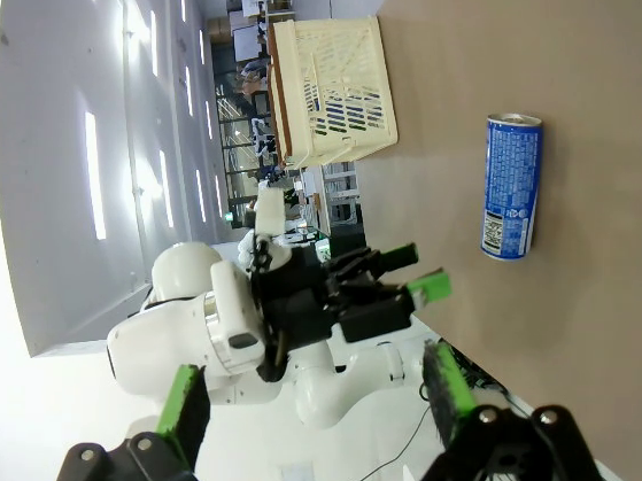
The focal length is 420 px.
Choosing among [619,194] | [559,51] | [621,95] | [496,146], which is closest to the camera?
[621,95]

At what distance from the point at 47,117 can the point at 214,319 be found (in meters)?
2.760

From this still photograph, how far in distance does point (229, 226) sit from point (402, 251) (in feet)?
19.609

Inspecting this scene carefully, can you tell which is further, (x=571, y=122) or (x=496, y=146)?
(x=496, y=146)

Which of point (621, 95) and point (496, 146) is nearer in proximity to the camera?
point (621, 95)

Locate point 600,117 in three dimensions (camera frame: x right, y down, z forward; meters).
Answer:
(0.212, -0.094, 0.253)

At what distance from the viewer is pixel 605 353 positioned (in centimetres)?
27.8

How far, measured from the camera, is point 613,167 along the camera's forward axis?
0.820 feet

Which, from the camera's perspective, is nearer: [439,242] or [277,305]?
[277,305]

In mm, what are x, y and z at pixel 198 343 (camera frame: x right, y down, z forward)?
(-112, 94, 356)

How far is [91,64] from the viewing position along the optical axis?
9.770 ft

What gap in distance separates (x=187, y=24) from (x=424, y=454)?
625.9cm

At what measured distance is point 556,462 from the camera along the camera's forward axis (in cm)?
7.6

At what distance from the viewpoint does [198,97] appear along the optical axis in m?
5.684

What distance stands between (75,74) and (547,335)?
346.5cm

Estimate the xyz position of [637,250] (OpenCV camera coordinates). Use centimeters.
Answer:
(23.1, 0.7, 23.6)

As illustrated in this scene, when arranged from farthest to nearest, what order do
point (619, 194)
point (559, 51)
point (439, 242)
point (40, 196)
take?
1. point (40, 196)
2. point (439, 242)
3. point (559, 51)
4. point (619, 194)

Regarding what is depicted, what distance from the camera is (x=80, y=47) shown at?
2741mm

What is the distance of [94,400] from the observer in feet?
6.069

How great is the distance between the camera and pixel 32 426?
6.077ft

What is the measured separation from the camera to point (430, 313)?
70.9 centimetres

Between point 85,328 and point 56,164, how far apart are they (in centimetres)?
116.5

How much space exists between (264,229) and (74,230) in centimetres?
281.7
